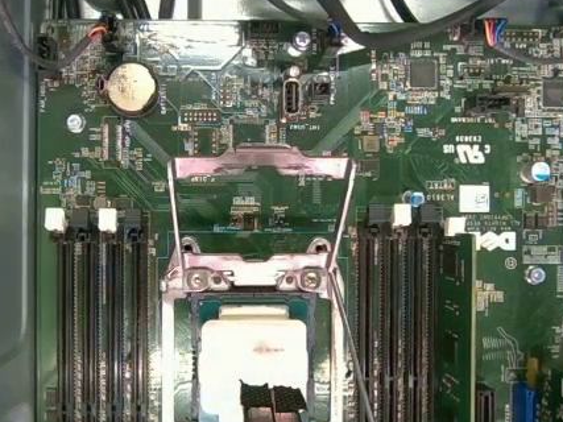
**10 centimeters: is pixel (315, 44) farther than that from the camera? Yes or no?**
yes

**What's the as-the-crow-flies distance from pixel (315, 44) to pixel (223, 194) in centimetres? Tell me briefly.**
About 7.5 centimeters.

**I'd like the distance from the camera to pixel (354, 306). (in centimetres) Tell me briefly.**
Maybe 22.4 centimeters.

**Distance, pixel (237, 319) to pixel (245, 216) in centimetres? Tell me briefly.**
About 4.2 centimeters.

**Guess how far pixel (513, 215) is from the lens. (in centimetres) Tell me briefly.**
Around 23.2 centimeters.

